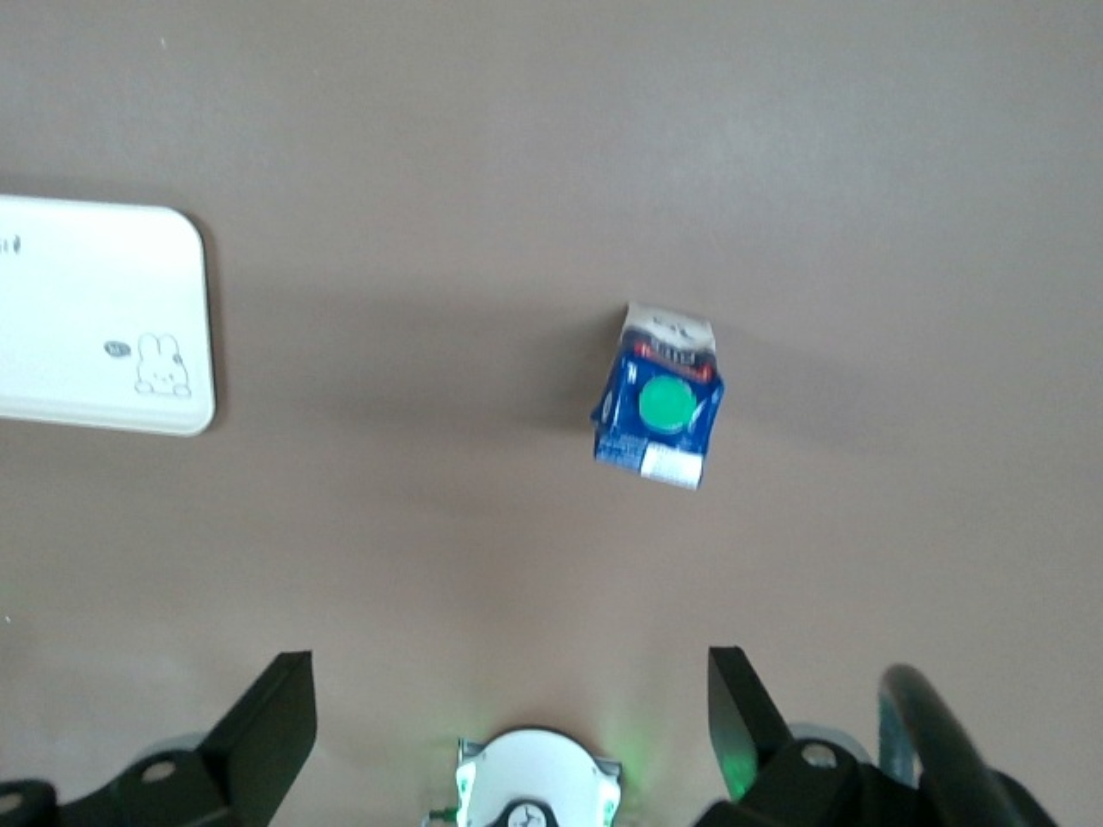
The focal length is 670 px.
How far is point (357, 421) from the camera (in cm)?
66.1
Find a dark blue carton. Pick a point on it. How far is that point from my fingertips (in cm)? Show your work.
Where the fingertips would meet: at (511, 659), depth ~ 16.4 cm
Dark blue carton: at (652, 417), depth ~ 42.6 cm
Ahead = object depth - fingertip depth = 42.6 - 16.4 = 26.2 cm
Right of the fingertips ~ 7.2 cm
Down from the fingertips ~ -5.9 cm
Total distance = sqrt(ahead**2 + right**2 + down**2) = sqrt(26.2**2 + 7.2**2 + (-5.9)**2) = 27.8 cm
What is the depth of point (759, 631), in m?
0.685
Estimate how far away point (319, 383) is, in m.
0.654
